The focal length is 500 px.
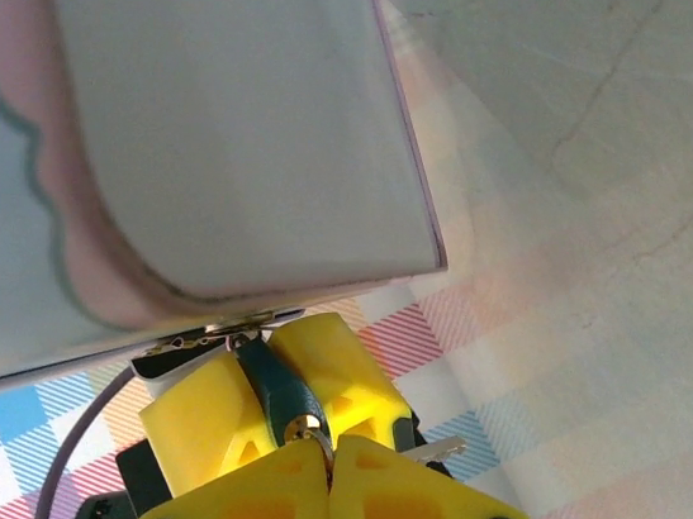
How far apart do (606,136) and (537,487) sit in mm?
408

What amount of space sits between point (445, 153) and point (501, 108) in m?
0.075

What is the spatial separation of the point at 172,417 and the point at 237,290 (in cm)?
3.6

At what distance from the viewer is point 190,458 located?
0.103 meters

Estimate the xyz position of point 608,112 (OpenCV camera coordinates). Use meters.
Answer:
(0.051, -0.029, 0.101)

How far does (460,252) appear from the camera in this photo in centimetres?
28.1

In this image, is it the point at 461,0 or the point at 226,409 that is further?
the point at 461,0

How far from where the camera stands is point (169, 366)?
0.179 metres

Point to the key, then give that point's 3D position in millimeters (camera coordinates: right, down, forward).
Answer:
(326, 443), at (-4, 33, 87)

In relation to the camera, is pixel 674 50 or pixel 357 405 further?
pixel 357 405

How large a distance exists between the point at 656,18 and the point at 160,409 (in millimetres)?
117

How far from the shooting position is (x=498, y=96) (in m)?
0.144

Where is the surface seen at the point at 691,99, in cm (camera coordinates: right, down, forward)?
(5.3, -2.5, 8.0)

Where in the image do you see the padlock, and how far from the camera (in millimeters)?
(280,395), 99 millimeters

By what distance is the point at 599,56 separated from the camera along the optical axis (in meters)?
0.095

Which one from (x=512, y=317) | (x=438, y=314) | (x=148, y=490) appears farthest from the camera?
(x=438, y=314)

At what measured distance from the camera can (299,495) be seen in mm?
69

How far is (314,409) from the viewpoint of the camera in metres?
0.098

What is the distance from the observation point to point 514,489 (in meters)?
0.637
